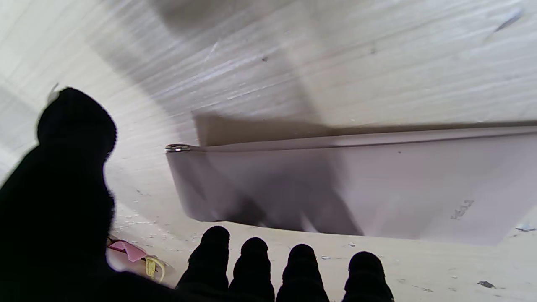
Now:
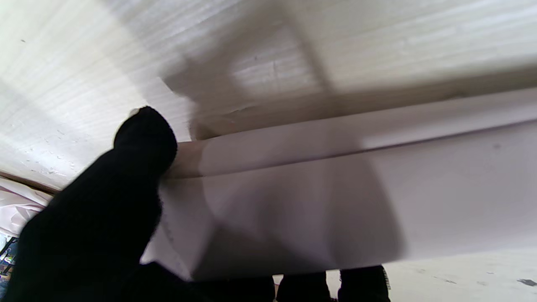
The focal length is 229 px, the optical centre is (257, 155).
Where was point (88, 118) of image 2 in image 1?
[128, 155]
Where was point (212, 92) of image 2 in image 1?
[233, 139]
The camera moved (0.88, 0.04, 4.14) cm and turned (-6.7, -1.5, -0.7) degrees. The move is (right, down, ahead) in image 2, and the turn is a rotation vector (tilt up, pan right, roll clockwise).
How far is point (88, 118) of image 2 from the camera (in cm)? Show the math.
Same point in image 1: (128, 155)
Lens distortion: small
Corrected for the turn = (128, 155) rotated by (6.7, 1.5, 0.7) degrees = (135, 127)
Disparity in x = 135 - 88 = 47 px
Pixels from centre = 135 - 257 = -122 px
Depth = (focal length * move right - pixels from centre * move ahead) / disparity = (229 * 0.88 - (-122) * 4.14) / 47 = (201.52 - (-505.08)) / 47 = 706.6 / 47 = 15.0 cm
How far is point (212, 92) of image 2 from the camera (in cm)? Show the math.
Same point in image 1: (233, 139)
Lens distortion: small
Corrected for the turn = (233, 139) rotated by (6.7, 1.5, 0.7) degrees = (239, 112)
Disparity in x = 239 - 212 = 27 px
Pixels from centre = 239 - 257 = -18 px
Depth = (focal length * move right - pixels from centre * move ahead) / disparity = (229 * 0.88 - (-18) * 4.14) / 27 = (201.52 - (-74.52)) / 27 = 276.04 / 27 = 10.2 cm
